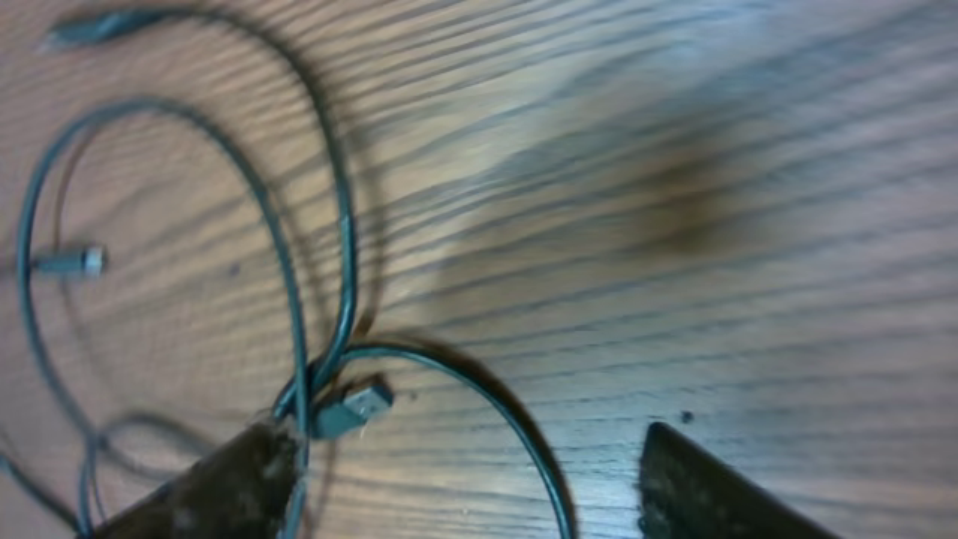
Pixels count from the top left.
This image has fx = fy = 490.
Question: Does the TCP fall short of the plug seen at (345,412) after 5.3 centimeters along its heading? Answer in JSON.
Answer: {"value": true}

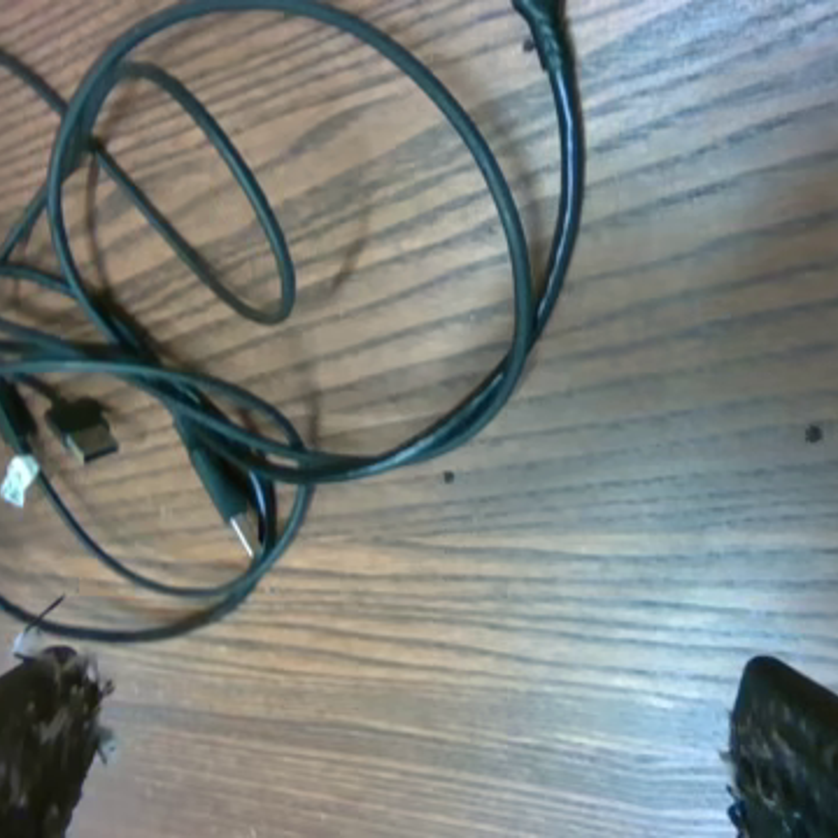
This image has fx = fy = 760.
Question: Does the TCP fall short of the plug seen at (77,427) after 32 centimeters along its heading? Answer in JSON.
Answer: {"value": false}

